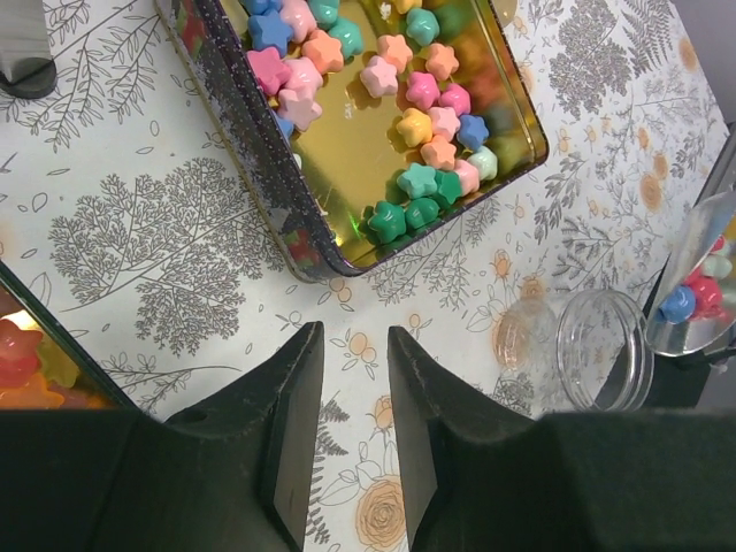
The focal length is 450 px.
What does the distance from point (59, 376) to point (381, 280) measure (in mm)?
167

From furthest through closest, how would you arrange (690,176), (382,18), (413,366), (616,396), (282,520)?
1. (690,176)
2. (616,396)
3. (382,18)
4. (413,366)
5. (282,520)

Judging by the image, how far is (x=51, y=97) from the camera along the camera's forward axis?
0.630 ft

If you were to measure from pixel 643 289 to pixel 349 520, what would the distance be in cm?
35.2

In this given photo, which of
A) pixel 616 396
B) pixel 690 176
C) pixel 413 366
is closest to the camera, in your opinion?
pixel 413 366

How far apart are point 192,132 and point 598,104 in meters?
0.37

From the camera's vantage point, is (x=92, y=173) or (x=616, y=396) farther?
(x=616, y=396)

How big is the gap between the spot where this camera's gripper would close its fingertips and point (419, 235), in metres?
0.09

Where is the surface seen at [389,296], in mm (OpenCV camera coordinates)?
(18, 10, 273)

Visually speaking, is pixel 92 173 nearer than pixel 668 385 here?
Yes

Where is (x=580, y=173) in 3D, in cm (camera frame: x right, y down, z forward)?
(19.2, -9.3, 39.0)

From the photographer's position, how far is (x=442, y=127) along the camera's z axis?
28.0 centimetres

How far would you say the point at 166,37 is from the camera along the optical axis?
0.717 feet

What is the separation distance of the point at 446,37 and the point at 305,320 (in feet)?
0.68

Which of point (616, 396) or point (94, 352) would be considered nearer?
point (94, 352)

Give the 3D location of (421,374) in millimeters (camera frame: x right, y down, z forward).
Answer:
(14, 21, 99)

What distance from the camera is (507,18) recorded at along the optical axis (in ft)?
1.13

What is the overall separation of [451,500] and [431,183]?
0.23 metres

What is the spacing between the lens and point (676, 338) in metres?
0.26

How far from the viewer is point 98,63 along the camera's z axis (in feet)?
0.67

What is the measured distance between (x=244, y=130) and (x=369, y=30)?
128mm

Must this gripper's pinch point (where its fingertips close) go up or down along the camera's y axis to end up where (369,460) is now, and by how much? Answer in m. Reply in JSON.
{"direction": "down", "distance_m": 0.084}

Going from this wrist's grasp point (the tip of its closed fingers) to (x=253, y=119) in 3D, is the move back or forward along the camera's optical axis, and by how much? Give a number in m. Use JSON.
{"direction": "forward", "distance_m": 0.041}

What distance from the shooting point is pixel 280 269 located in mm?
239

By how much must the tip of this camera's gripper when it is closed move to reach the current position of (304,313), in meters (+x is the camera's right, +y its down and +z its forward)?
(-0.028, 0.000, 0.094)

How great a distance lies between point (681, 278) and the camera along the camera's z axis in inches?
9.80

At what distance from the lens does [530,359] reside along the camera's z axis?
1.093 feet
